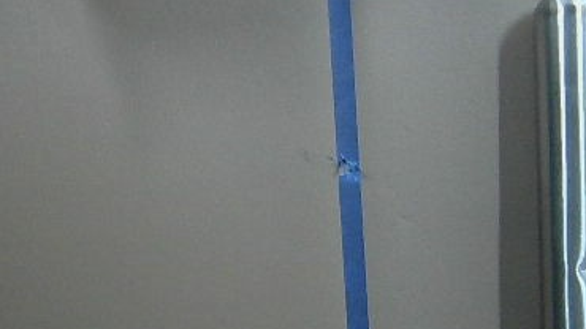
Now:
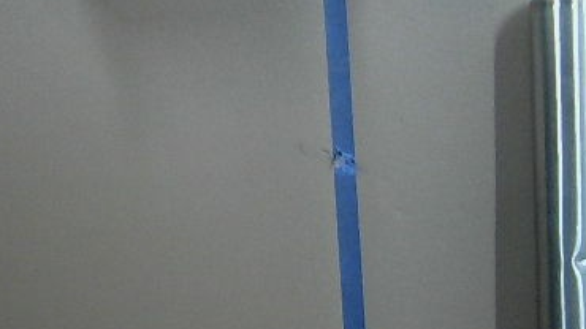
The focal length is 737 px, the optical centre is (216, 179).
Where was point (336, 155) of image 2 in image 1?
[340, 163]
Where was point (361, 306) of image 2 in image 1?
[366, 313]
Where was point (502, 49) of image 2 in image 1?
[506, 58]
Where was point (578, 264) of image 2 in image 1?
[583, 273]
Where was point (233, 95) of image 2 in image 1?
[238, 103]
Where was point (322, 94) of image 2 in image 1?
[326, 102]
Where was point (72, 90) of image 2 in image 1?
[77, 98]
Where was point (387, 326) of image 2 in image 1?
out of view
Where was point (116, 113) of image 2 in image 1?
[121, 120]
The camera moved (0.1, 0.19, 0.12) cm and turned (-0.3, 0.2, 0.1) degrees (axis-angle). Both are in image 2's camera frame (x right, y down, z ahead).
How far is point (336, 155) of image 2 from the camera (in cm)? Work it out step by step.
Match in image 1: (340, 163)
Lens distortion: small
Corrected for the turn = (340, 163) rotated by (0.3, -0.2, -0.1) degrees = (337, 159)
Disparity in y = 159 - 155 = 4 px, too small to triangulate
Depth by eye ~ 33.4 cm
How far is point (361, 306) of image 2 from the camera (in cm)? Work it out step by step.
Match in image 1: (366, 313)
Lens distortion: small
Corrected for the turn = (366, 313) rotated by (0.3, -0.2, -0.1) degrees = (363, 309)
Disparity in y = 309 - 306 = 3 px, too small to triangulate
Depth by eye ~ 33.9 cm
